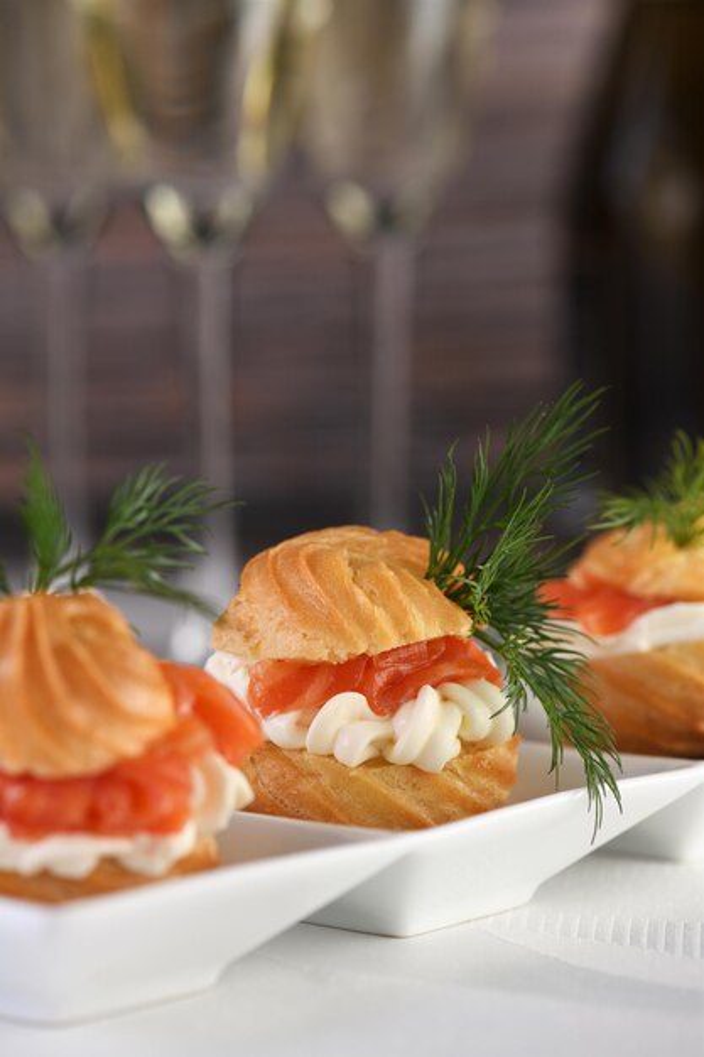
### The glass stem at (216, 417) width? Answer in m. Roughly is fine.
Around 0.01 metres, I'd say.

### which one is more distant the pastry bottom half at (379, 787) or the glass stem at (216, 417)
The glass stem.

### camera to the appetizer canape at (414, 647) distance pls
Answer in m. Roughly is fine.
The camera is 0.47 metres from the appetizer canape at (414, 647).

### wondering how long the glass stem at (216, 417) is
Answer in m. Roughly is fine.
About 0.11 metres.

